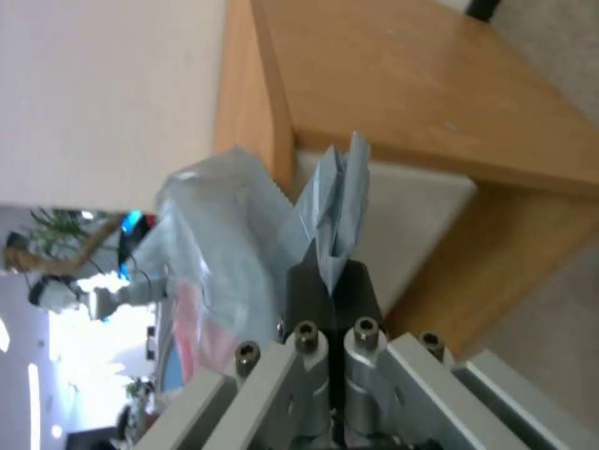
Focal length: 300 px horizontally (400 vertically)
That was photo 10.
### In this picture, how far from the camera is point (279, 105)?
19.5 cm

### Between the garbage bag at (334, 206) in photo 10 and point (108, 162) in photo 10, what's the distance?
53.8 cm

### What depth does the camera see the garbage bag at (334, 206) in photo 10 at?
13.1 cm

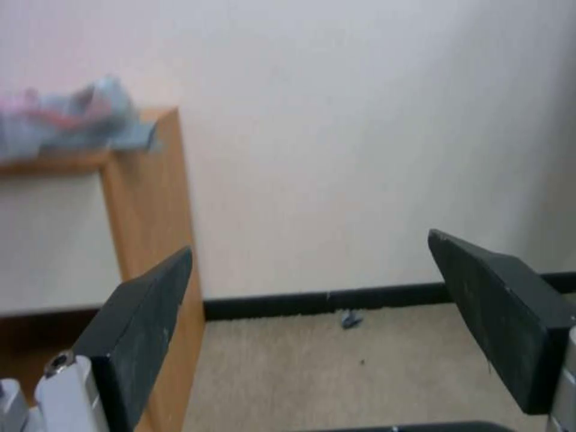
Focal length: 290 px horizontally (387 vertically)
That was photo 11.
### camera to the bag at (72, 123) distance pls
34.4 cm

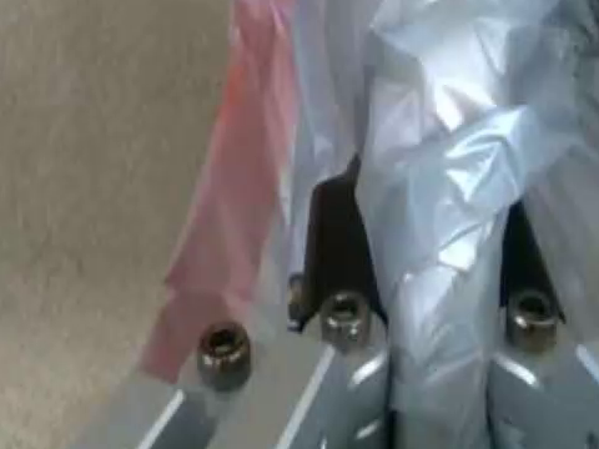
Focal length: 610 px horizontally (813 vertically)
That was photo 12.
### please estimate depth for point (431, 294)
10.1 cm

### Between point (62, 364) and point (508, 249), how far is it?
26.4 cm

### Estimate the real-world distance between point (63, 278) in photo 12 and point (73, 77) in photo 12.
7.7 cm

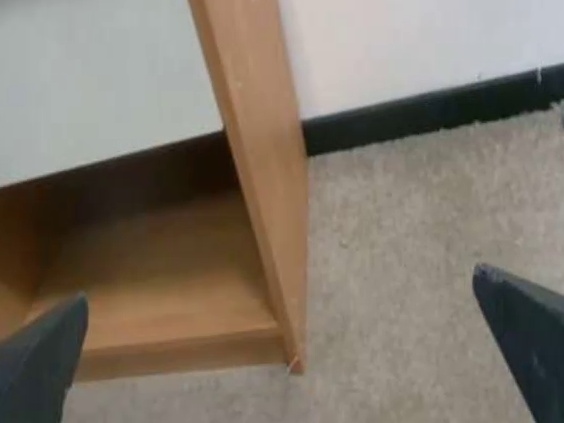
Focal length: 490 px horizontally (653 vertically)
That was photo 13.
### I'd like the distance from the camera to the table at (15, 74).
39.8 cm

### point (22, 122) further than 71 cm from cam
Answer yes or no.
no

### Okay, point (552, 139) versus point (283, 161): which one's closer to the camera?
point (283, 161)

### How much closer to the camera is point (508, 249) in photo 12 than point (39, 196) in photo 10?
43.0 cm

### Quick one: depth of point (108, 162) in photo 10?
52.8 cm

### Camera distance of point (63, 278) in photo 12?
31.7 cm

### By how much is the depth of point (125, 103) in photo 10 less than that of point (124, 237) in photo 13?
25.9 cm

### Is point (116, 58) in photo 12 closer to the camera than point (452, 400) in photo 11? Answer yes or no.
yes

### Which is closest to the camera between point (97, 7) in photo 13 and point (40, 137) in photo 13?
point (97, 7) in photo 13

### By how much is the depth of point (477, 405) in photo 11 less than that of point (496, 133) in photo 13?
13.8 cm

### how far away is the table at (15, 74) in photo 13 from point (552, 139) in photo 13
69.0 cm

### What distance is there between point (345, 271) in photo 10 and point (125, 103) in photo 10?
48.4 cm

